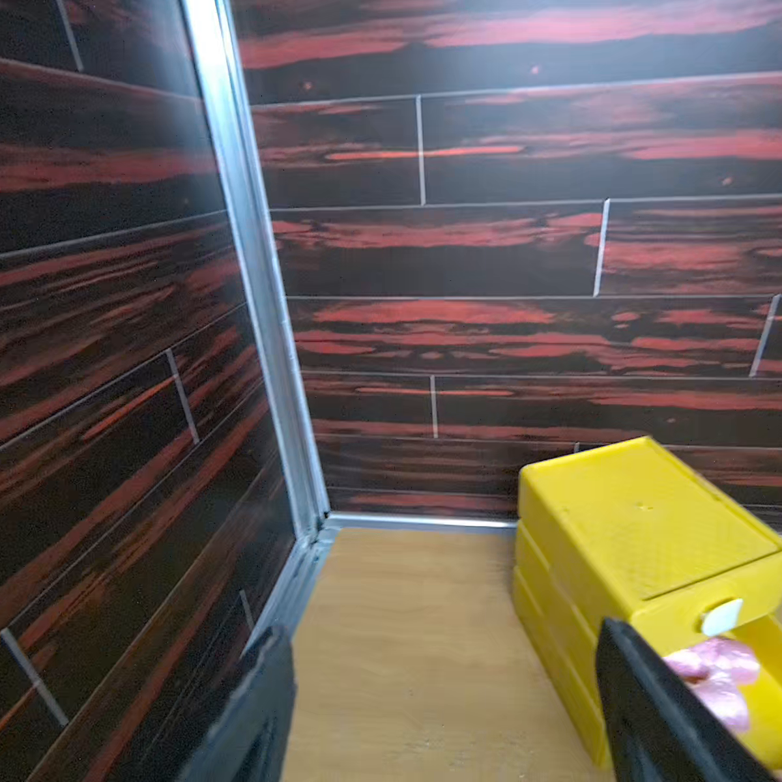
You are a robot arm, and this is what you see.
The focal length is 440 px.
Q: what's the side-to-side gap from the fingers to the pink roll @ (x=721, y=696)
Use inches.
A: 9.9 inches to the right or so.
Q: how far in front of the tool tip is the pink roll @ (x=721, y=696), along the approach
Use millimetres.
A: It's 174 millimetres.
